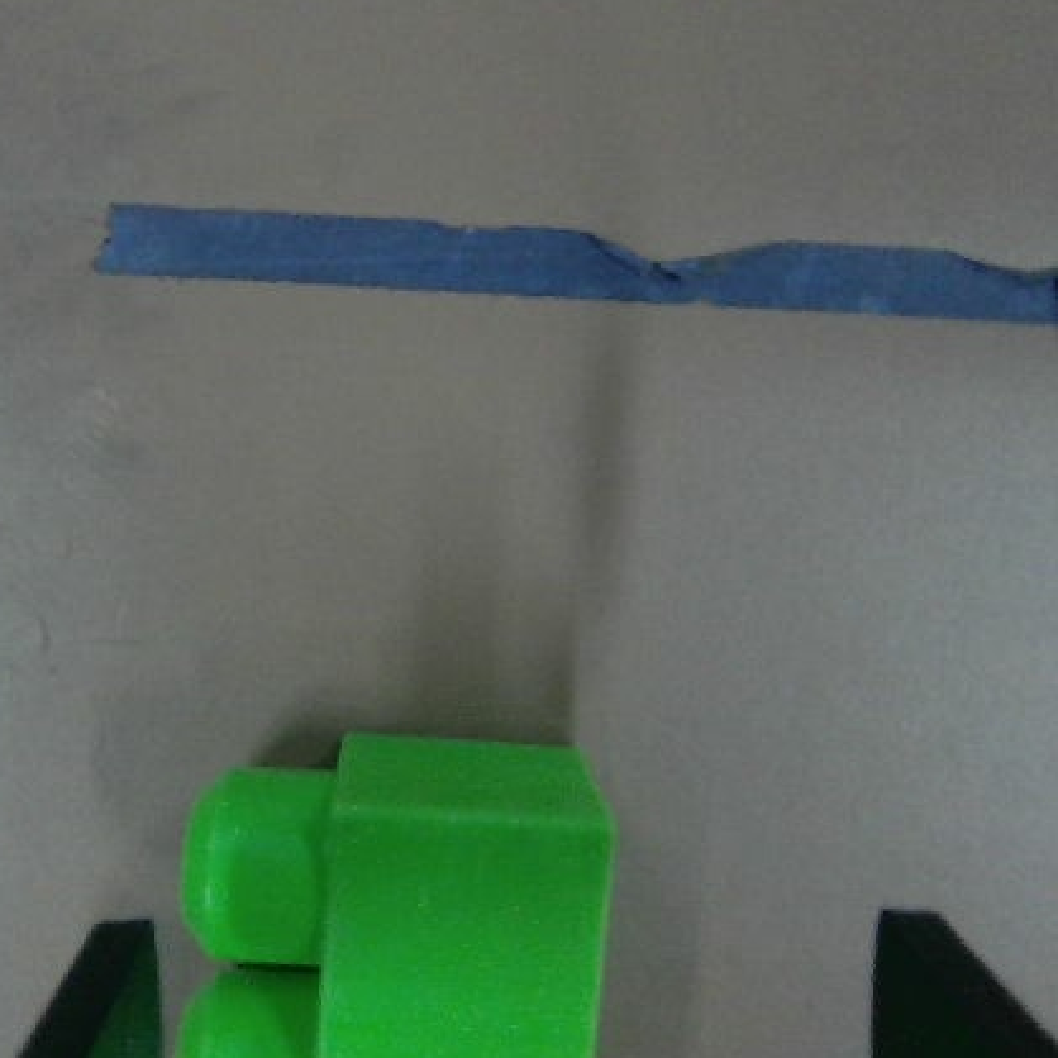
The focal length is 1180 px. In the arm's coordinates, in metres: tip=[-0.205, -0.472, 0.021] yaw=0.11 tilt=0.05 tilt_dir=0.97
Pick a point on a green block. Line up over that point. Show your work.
Green block: at (444, 925)
Spot straight below the gripper: (509, 942)
Gap right in the picture ~ -0.009 m
Gap up in the picture ~ 0.005 m
Picture right, in the arm's axes = (cos(yaw), sin(yaw)) = (cos(0.11), sin(0.11)) = (0.994, 0.110)
Picture up, in the arm's axes = (-sin(yaw), cos(yaw)) = (-0.110, 0.994)
Move = gap right * picture right + gap up * picture up = -0.009 * (0.994, 0.110) + 0.005 * (-0.110, 0.994) = (-0.009, 0.004) m
Target = tip + move = (-0.205, -0.472) + (-0.009, 0.004) = (-0.214, -0.468) m
Length of the move = sqrt((-0.009)**2 + 0.004**2) = 0.010 m
Lined up before the move (within 0.02 m)? 0.010 < 0.02, so yes
